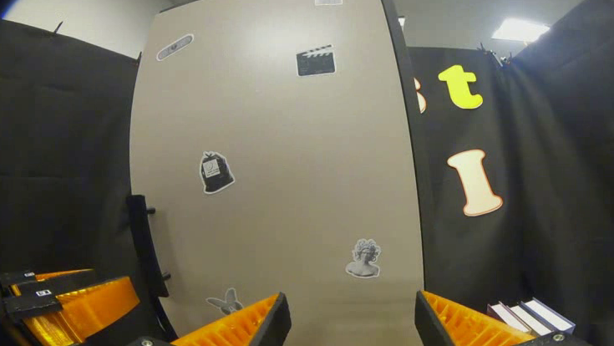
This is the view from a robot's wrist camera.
Q1. How far does the camera sit from the spot at [442, 118]?
A) 39.7 inches
B) 182.3 inches
C) 85.1 inches
A1. A

Q2. Camera distance of the spot at [373, 95]?
A) 25.1 inches
B) 11.6 inches
A2. B

Q3. Is the spot at [196, 202] less than 9 inches away from where the picture was taken?
A) Yes
B) No
A3. B

Q4. how far is it the spot at [365, 169] to the spot at [440, 226]
A) 27.5 inches
B) 93.3 inches
C) 50.6 inches
D) 14.9 inches
A4. A

Q5. i need the depth for the spot at [395, 156]
A) 11.3 inches
B) 3.0 inches
C) 5.8 inches
A5. A

Q6. how far away is the spot at [440, 226] from the camera in this shot
A) 96.8 inches
B) 56.0 inches
C) 32.4 inches
A6. C

Q7. The spot at [209, 81] is how far from the camera?
A) 12.6 inches
B) 93.5 inches
C) 24.6 inches
D) 47.9 inches
A7. A

Q8. i need the depth for the spot at [365, 169]
A) 11.4 inches
B) 18.2 inches
C) 4.5 inches
D) 7.1 inches
A8. A

